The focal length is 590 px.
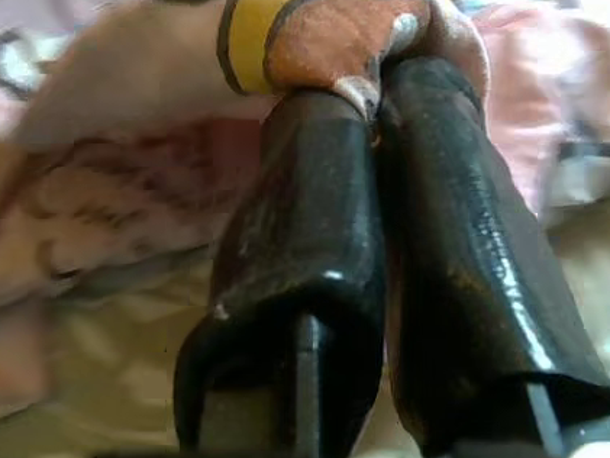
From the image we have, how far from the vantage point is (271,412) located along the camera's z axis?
0.065 m

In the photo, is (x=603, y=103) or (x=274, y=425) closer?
(x=274, y=425)

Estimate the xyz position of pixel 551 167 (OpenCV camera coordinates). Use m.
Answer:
(0.149, -0.037, 0.340)

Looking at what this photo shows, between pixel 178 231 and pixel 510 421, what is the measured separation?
0.333 m

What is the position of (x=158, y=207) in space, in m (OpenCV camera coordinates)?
(-0.093, -0.014, 0.376)

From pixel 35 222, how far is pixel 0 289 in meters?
0.042

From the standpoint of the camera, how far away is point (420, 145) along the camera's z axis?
63 millimetres

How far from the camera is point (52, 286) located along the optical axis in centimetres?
36.5

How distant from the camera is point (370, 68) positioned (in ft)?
0.238

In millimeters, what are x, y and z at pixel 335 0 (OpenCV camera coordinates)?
(4, -31, 76)

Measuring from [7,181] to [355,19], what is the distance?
349mm

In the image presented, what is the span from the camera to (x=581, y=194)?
14.27 inches

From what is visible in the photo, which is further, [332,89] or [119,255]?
[119,255]

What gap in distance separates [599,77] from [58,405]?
1.310 feet

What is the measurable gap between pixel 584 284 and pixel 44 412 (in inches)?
14.07

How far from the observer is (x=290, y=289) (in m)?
0.068

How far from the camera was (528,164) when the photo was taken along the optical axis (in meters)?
0.336

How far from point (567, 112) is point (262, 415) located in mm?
341

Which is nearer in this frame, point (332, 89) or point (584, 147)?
point (332, 89)

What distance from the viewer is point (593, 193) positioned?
369 mm

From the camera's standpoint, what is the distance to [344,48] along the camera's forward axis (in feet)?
0.239
